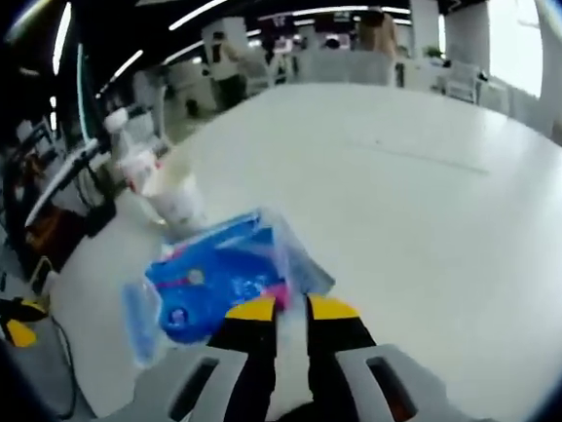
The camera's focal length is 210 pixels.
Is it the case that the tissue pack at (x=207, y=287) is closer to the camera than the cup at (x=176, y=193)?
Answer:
Yes.
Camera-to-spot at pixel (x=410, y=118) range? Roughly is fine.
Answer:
~16 inches.
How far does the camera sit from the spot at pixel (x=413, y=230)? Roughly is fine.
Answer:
~8 inches.
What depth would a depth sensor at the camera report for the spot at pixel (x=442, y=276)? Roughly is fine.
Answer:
~6 inches.
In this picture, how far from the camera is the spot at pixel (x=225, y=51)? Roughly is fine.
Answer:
~88 inches.
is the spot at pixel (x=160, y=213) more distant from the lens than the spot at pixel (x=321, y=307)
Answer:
Yes.
